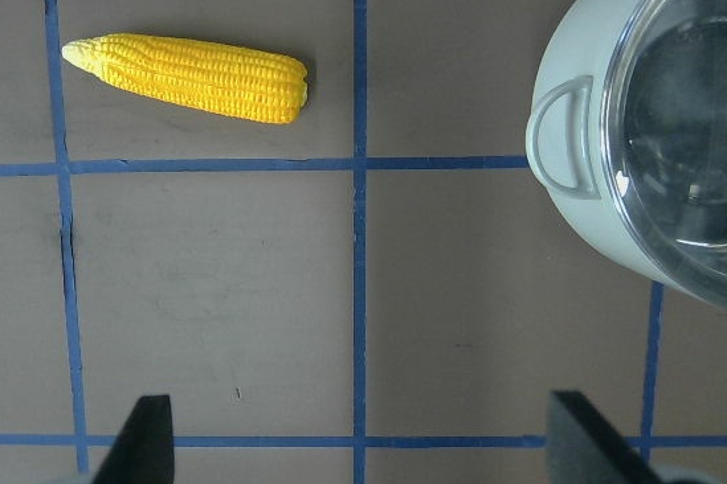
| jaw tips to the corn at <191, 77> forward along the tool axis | 29 centimeters. |
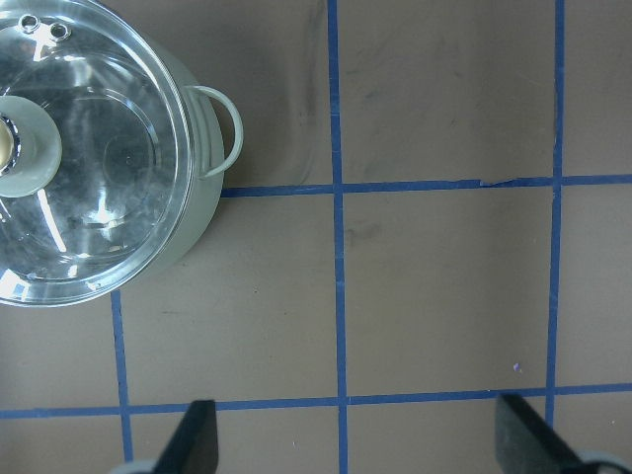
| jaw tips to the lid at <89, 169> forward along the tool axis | 23 centimeters. |
